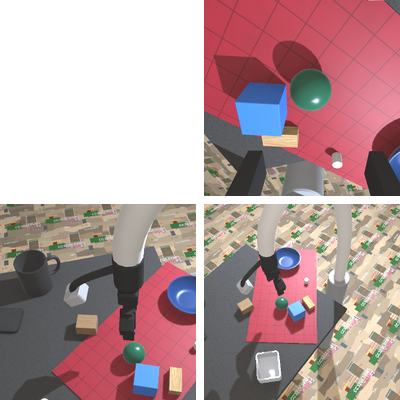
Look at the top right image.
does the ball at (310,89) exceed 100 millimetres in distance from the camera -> yes
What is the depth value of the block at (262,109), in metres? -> approximately 0.206 metres
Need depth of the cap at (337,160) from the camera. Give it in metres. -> approximately 0.290 metres
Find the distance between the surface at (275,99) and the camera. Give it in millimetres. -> approximately 208 millimetres
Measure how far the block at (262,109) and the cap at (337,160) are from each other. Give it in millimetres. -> approximately 162 millimetres
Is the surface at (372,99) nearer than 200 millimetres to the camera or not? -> no
